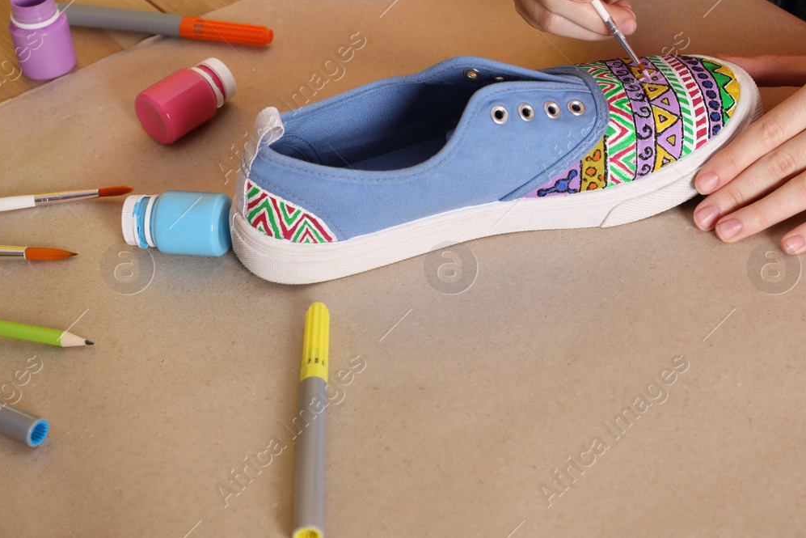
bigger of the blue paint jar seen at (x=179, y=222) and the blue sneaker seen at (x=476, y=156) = blue sneaker
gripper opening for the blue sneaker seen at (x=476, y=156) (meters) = 0.084
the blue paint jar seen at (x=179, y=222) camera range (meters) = 0.711
